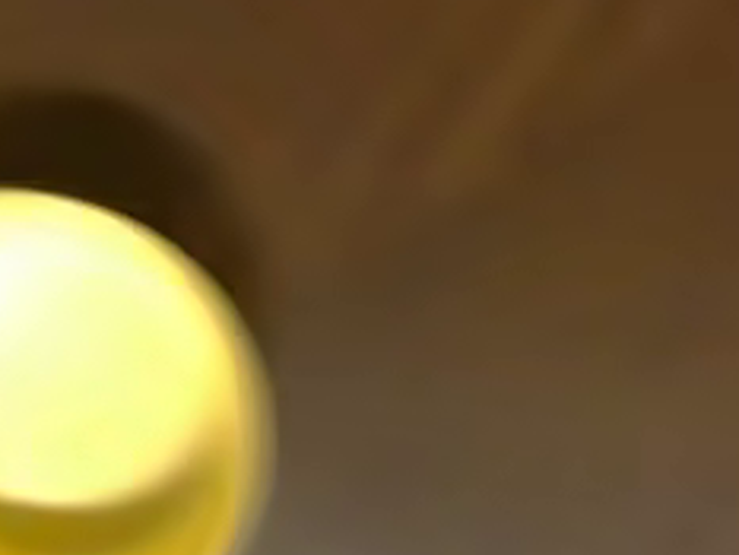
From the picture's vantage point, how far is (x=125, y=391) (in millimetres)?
277

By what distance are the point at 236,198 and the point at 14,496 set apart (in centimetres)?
10.4

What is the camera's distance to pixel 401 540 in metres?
0.283

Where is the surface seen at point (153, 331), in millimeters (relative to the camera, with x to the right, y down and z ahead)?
(-59, 15, 275)

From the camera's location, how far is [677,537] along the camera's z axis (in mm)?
285

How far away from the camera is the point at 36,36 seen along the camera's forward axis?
274 millimetres

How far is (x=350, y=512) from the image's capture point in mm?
282

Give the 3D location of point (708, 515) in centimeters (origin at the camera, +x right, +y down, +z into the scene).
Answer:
(8.9, 6.4, 28.5)

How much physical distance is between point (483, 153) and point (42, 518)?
0.156m

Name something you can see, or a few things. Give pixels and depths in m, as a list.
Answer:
- yellow bowl (23, 423): 0.276 m

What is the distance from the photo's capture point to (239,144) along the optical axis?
0.277 meters

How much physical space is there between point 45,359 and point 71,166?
2.11 inches

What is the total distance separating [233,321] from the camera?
0.913 feet

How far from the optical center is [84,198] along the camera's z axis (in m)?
0.276

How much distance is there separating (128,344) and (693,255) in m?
0.151
